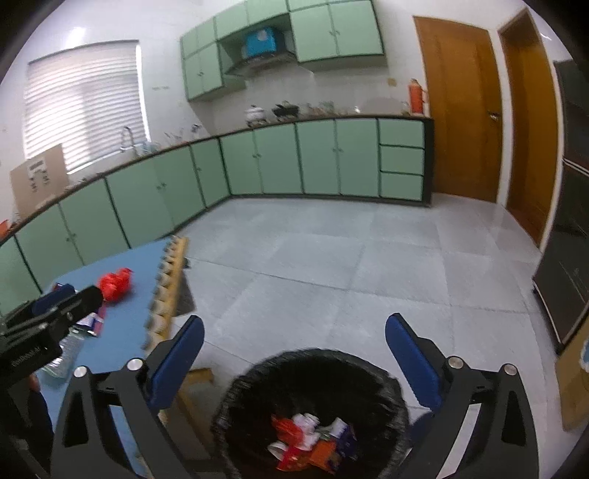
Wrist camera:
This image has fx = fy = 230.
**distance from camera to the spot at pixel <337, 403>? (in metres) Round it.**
About 0.44 metres

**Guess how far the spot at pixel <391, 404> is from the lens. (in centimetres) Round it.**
About 30 centimetres

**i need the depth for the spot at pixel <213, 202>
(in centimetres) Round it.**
About 233 centimetres

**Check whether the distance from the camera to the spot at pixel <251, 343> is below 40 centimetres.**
No

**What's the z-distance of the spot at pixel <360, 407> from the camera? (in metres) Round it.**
About 0.38 metres

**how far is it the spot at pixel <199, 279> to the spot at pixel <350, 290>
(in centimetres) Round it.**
About 86 centimetres

